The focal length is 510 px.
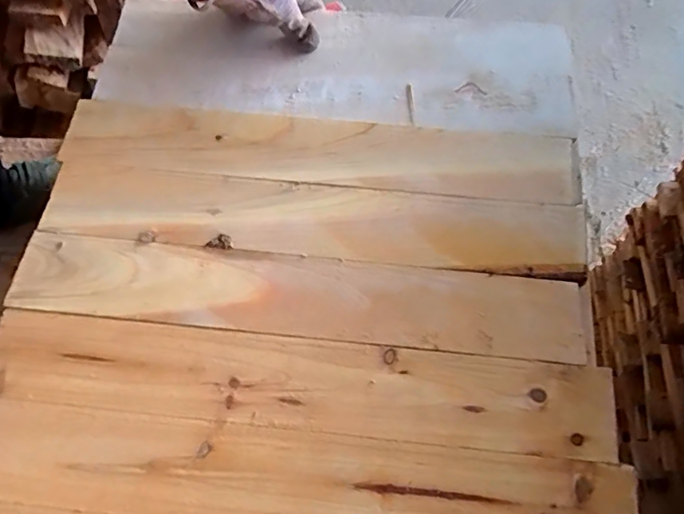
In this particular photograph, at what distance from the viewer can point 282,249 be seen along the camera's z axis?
1.473 ft

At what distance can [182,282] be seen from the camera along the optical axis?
0.436 m

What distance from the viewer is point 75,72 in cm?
84.4

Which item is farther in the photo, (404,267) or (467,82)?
(467,82)

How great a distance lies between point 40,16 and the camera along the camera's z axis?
73.8 centimetres

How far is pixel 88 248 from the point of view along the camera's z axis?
0.451 m

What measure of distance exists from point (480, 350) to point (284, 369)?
158 millimetres

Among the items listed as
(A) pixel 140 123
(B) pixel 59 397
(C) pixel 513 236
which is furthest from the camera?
(A) pixel 140 123

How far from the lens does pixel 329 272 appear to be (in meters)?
0.440

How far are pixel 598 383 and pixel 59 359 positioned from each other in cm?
42.8

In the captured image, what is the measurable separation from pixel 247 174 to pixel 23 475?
300 mm

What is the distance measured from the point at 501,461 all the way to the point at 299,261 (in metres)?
0.224

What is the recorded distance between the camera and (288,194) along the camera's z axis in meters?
0.475

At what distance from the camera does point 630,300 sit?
43.08 inches

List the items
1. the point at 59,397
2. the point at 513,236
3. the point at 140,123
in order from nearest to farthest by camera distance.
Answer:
1. the point at 59,397
2. the point at 513,236
3. the point at 140,123

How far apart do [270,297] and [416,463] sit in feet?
0.570

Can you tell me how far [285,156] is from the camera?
484 mm

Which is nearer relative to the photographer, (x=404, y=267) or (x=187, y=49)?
(x=404, y=267)

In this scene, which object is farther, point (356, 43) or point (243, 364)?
point (356, 43)

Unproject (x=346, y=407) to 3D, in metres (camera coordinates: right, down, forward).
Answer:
(0.003, 0.116, 0.395)

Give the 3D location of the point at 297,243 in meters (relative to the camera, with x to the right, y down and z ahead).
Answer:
(-0.039, -0.012, 0.452)

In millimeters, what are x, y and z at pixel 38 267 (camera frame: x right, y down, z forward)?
(-266, 9, 446)

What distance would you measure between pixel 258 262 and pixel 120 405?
0.511ft
